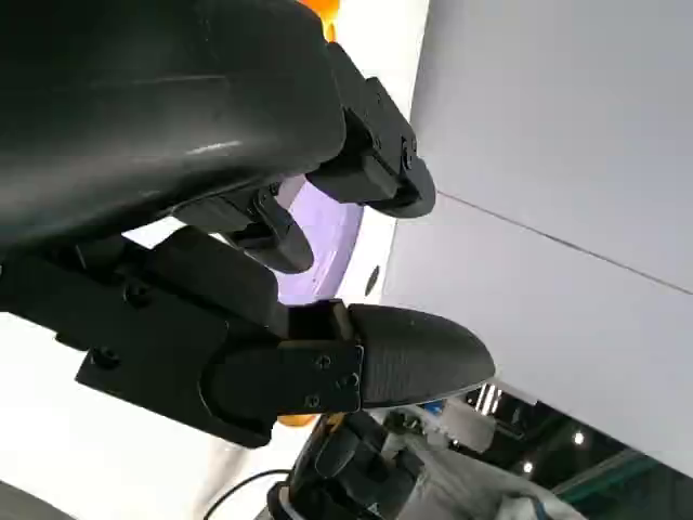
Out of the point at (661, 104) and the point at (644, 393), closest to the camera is the point at (661, 104).
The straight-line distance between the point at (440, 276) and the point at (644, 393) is 14.2 inches.
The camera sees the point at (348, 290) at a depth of 23.1 inches.
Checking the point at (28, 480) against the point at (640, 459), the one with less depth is the point at (28, 480).
